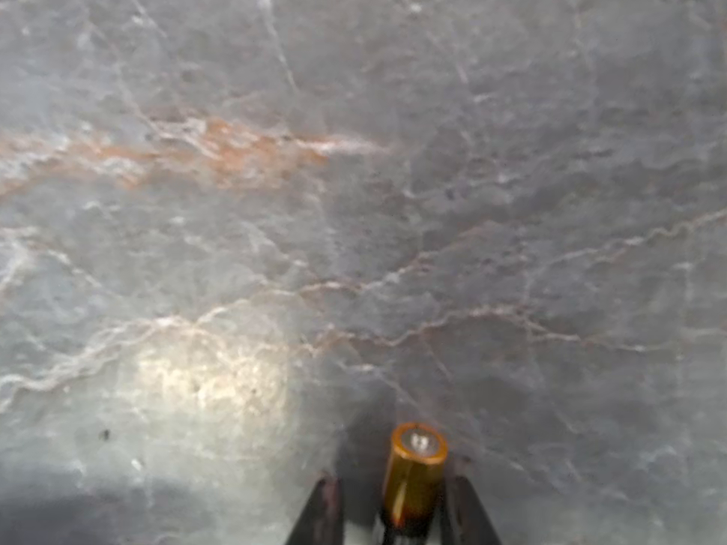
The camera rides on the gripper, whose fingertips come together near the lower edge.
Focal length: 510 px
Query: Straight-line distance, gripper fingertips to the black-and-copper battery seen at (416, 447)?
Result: Roughly 1.5 centimetres.
